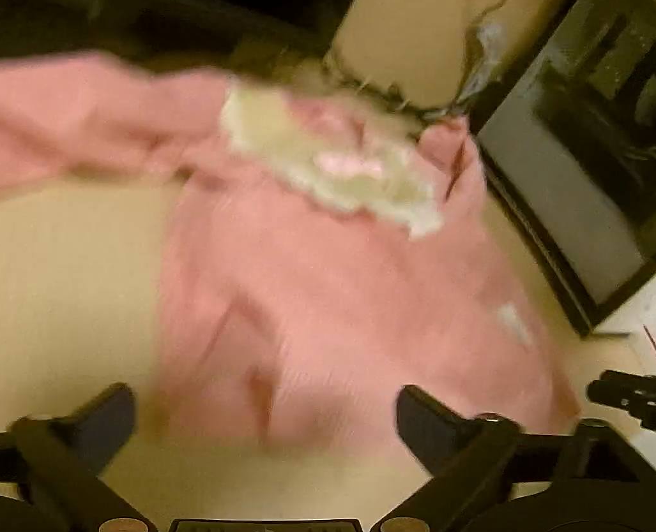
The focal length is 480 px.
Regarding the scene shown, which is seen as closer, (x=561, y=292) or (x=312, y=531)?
(x=312, y=531)

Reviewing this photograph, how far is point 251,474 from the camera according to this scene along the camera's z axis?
0.652 ft

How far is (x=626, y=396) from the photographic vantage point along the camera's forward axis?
364 millimetres

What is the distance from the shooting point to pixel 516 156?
63.0cm

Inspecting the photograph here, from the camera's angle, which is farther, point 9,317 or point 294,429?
point 294,429

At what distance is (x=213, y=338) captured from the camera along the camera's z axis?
9.30 inches

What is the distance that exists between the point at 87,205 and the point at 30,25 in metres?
0.156

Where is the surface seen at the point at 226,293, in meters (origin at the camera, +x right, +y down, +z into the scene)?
(-0.056, 0.015, 0.260)

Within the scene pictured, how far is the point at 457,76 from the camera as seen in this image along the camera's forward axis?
672mm

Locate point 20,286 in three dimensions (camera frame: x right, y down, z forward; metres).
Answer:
(-0.145, 0.009, 0.192)

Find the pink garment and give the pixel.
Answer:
(326, 301)

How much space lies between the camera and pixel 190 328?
233 mm

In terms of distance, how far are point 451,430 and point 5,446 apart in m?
0.102

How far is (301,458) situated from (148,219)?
0.529ft

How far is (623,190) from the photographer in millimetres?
489

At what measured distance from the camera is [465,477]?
77 millimetres

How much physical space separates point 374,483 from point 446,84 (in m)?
0.613
